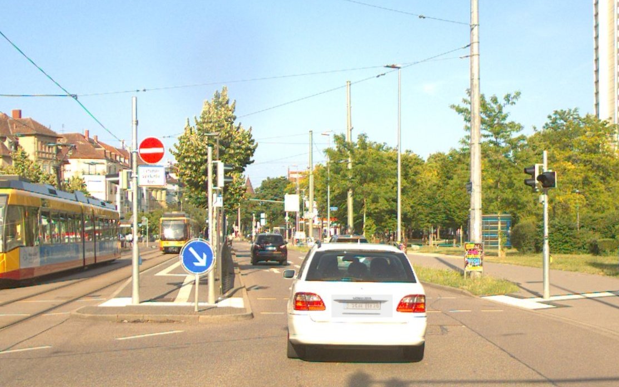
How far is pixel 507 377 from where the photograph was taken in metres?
9.78

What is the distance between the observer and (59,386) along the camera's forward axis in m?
9.24

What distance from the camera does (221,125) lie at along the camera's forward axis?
111 ft

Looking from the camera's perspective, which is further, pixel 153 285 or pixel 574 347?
pixel 153 285

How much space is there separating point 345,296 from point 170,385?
2.68m

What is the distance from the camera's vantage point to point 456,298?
21720 millimetres

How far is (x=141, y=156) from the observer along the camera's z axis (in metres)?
20.9

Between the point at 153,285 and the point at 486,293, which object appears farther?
the point at 153,285

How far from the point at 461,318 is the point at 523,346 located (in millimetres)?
4220

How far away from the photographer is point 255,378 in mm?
9709

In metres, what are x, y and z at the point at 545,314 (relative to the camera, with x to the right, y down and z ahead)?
(4.64, 2.27, 17.35)

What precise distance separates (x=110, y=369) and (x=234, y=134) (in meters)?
24.1

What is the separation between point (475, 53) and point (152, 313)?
16857 millimetres

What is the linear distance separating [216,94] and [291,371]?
25551 mm

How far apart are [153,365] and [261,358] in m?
1.34

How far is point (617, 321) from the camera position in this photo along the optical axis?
15.3 meters

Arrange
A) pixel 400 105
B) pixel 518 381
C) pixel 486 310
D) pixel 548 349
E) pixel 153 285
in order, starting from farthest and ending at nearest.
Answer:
1. pixel 400 105
2. pixel 153 285
3. pixel 486 310
4. pixel 548 349
5. pixel 518 381

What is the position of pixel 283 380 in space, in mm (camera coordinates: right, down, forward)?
(-276, 1899, 9537)

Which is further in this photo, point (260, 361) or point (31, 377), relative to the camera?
point (260, 361)

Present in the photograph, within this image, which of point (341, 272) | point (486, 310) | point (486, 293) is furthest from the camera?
point (486, 293)

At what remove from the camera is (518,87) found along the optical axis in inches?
1884

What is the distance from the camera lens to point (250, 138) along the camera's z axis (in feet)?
114

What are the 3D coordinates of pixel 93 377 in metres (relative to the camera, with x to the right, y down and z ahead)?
(-2.34, 1.91, 9.86)
